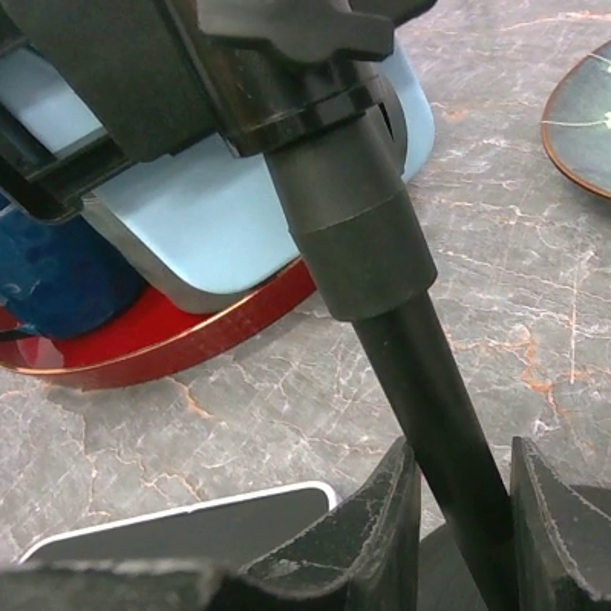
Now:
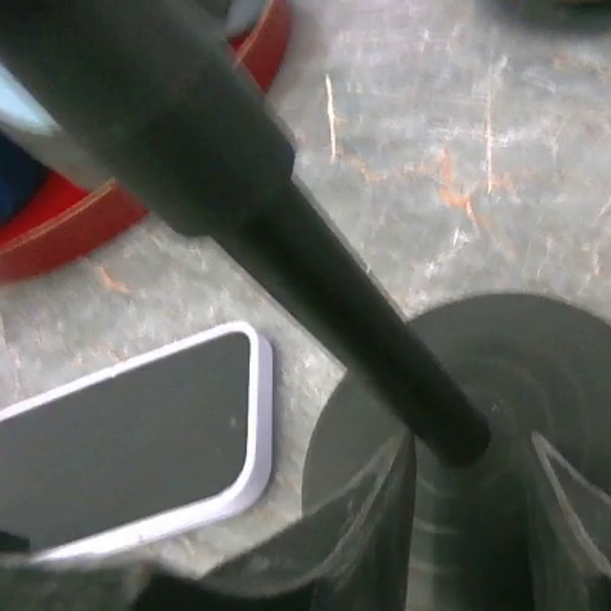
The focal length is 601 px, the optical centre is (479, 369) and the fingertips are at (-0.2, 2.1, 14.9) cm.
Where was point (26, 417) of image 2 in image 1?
[98, 538]
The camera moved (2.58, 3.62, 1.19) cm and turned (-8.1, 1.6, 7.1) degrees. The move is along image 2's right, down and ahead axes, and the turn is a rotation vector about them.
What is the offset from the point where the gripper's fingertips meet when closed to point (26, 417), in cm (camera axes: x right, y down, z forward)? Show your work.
Match in image 1: (98, 538)
Lens distortion: small
Without the rotation = (98, 538) rotated by (8.1, -1.6, -7.1) degrees = (106, 497)
Parallax in x = 106 - 26 = 80 px
Pixels from centre = 106 - 479 = -373 px
Depth = (focal length × move right - pixels from centre × move ahead) / parallax = (601 × 2.58 - (-373) × 1.19) / 80 = (1550.58 - (-443.87)) / 80 = 1994.45 / 80 = 24.9 cm
Right of the camera ≈ -19.0 cm
Down from the camera ≈ 2.0 cm
From the fingertips = (right, down, depth) - fingertips = (-19.0, 2.0, 24.9) - (-0.2, 2.1, 14.9) = (-18.8, -0.1, 10.0) cm
Between the fingers? no
